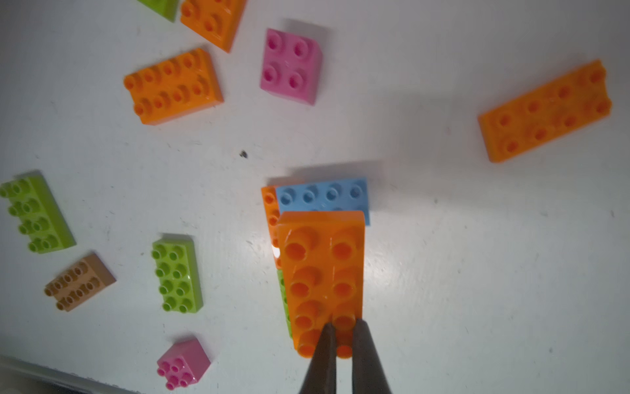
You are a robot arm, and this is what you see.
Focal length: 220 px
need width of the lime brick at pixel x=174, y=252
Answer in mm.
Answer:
About 25 mm, judging by the image.
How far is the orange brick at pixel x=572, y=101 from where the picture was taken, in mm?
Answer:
Depth: 94 mm.
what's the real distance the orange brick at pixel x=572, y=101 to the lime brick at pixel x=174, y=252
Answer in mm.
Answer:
Roughly 222 mm.
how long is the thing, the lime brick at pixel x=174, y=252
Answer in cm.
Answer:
It's about 5.2 cm long.
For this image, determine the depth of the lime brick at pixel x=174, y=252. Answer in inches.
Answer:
Close to 5.7 in.
